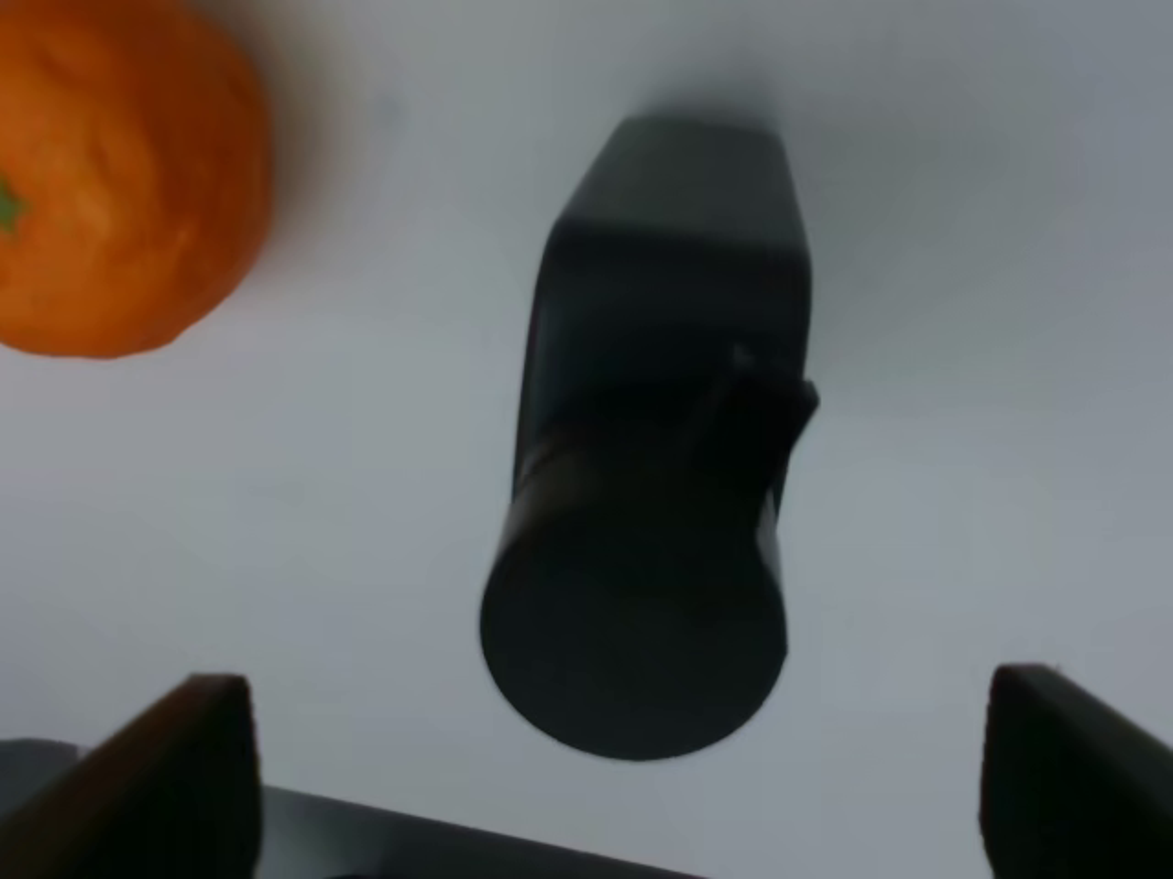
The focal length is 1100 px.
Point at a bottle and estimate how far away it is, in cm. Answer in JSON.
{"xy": [651, 440], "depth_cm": 12.1}
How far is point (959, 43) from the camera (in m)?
0.21
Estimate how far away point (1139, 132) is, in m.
0.21
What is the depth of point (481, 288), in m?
0.24
